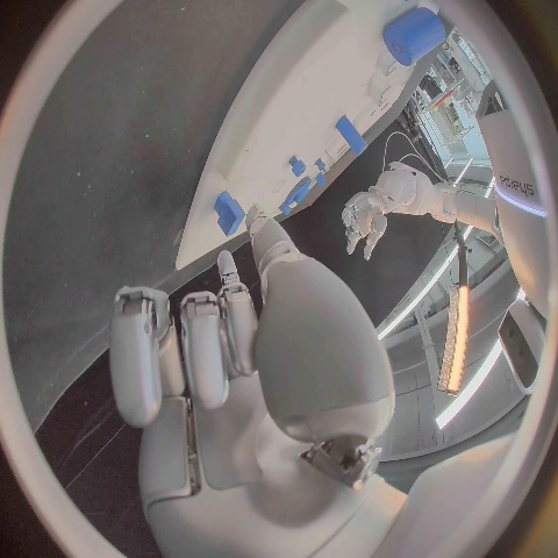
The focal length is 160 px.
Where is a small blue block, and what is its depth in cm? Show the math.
Location: (229, 212)
Edge pixels: (217, 223), (238, 203)
Span in pixels = √((238 - 217)² + (223 - 203)²) = 29 px
Real span ≈ 2.3 cm
Distance = focal length · real span / span in pixels = 160 · 2.3 / 29 = 12.7 cm
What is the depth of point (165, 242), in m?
0.121
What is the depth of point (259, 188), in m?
0.177
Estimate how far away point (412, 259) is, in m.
1.078
